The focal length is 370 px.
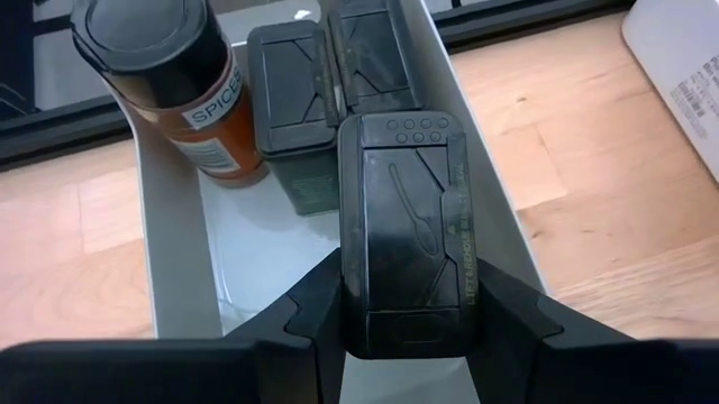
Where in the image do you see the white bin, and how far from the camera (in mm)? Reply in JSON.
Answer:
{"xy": [169, 235], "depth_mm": 162}

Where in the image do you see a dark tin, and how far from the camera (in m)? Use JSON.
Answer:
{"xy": [407, 242], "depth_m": 0.081}

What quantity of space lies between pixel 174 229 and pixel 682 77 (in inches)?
11.44

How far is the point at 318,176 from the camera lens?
0.153 meters

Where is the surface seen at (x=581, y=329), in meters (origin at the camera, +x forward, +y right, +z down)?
(0.060, 0.037, 0.021)

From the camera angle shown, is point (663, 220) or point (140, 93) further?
point (663, 220)

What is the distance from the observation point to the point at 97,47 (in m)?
0.113

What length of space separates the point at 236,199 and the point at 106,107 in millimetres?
93

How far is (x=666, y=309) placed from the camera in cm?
19.1

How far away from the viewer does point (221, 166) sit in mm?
179

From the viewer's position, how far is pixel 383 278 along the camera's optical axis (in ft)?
0.260

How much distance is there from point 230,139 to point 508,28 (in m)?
0.193

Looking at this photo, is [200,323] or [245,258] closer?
[200,323]

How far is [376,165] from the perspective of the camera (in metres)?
0.083

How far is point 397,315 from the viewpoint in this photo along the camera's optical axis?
0.255 feet

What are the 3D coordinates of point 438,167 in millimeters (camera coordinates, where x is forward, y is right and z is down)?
(83, 17, -9)

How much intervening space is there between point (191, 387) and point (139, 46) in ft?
0.383

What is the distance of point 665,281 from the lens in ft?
0.641

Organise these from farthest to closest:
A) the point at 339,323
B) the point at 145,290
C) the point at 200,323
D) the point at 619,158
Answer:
the point at 619,158, the point at 145,290, the point at 200,323, the point at 339,323
